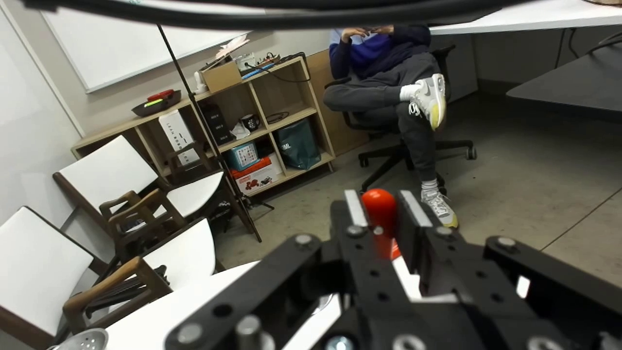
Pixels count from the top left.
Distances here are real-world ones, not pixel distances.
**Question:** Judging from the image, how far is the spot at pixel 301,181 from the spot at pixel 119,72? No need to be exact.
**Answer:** 1.3m

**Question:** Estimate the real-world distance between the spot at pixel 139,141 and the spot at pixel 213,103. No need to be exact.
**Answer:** 0.5m

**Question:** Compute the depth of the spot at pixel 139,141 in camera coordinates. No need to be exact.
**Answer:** 2.1m

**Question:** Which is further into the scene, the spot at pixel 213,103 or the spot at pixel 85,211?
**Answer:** the spot at pixel 213,103

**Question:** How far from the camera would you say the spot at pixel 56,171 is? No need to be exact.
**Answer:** 1.7m

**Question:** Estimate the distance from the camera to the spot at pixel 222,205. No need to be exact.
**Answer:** 2.1m

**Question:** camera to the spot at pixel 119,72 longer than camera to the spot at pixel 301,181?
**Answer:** no

